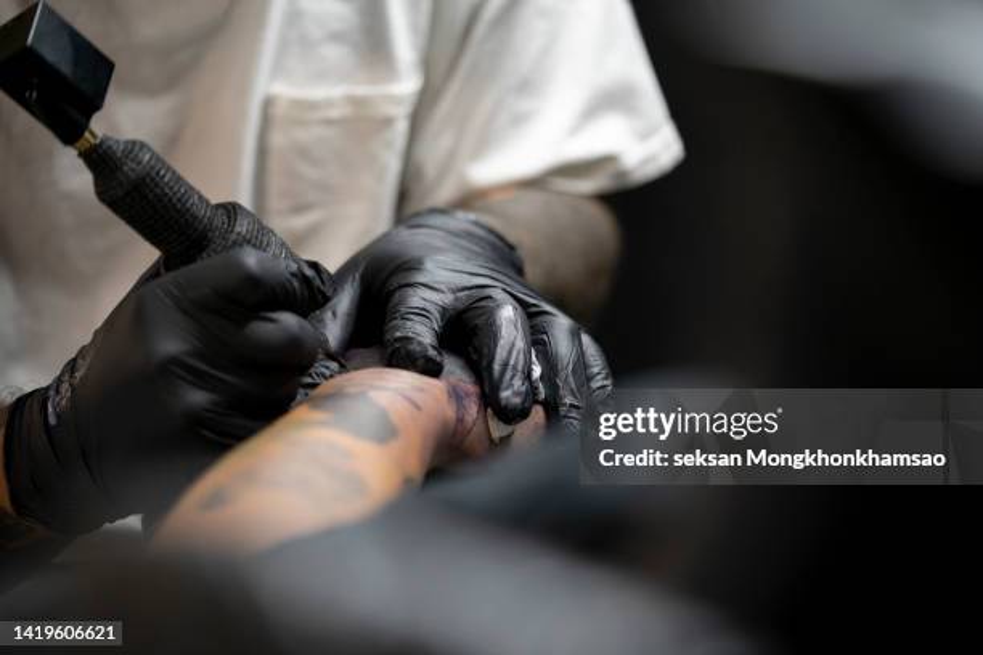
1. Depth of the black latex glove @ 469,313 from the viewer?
About 74.8 centimetres.
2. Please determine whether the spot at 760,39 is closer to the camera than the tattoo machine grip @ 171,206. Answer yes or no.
No.
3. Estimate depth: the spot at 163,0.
About 92.9 centimetres.
